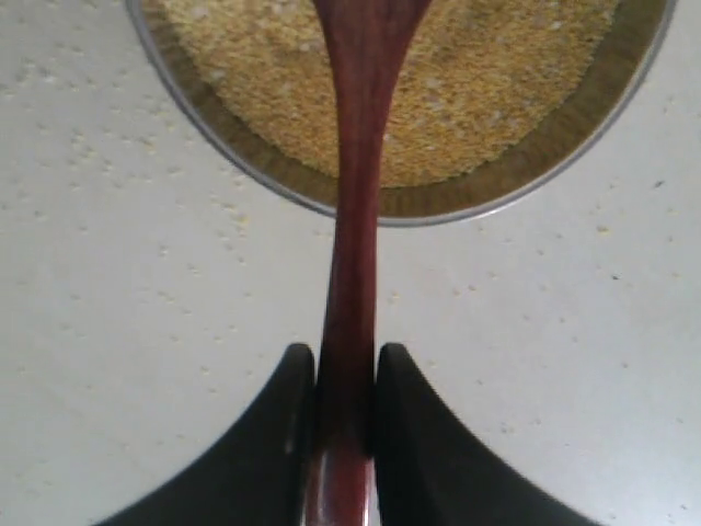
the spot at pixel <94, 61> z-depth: 7.4 inches
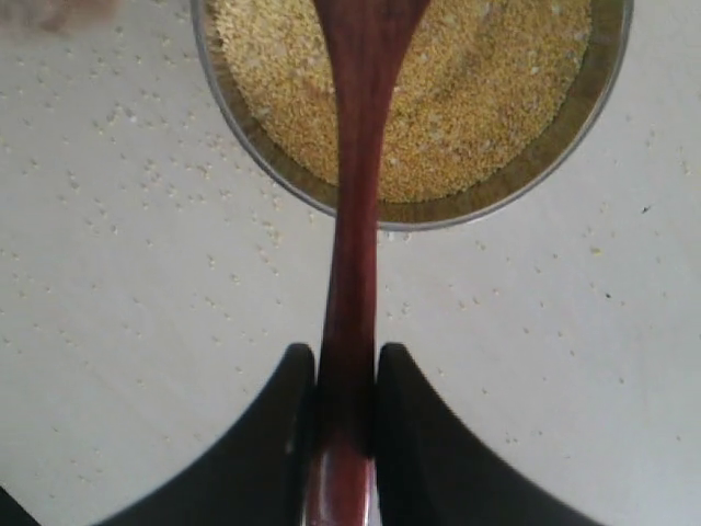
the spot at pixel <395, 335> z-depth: 10.5 inches
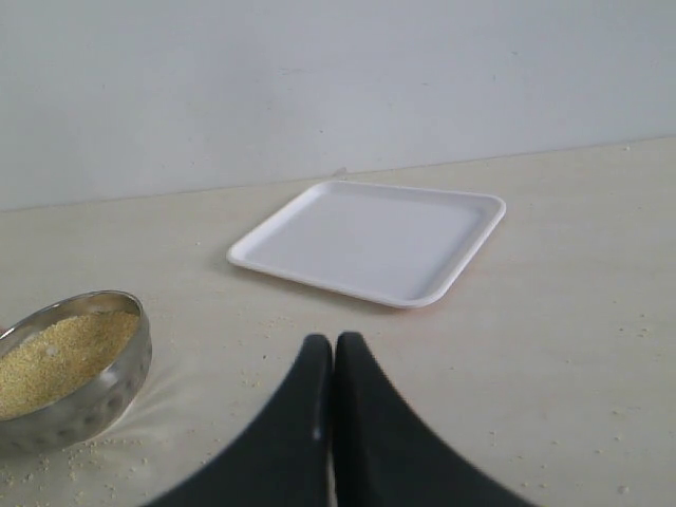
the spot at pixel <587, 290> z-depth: 16.2 inches
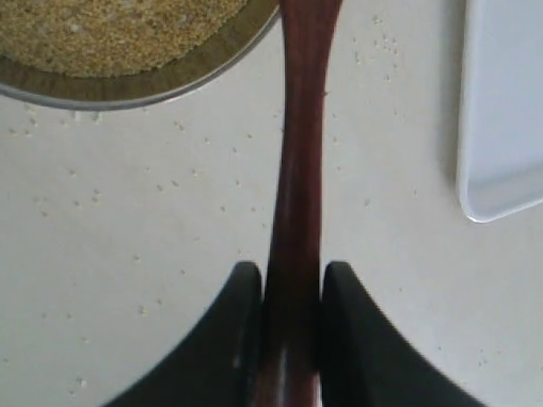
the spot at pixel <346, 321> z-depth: 3.6 inches
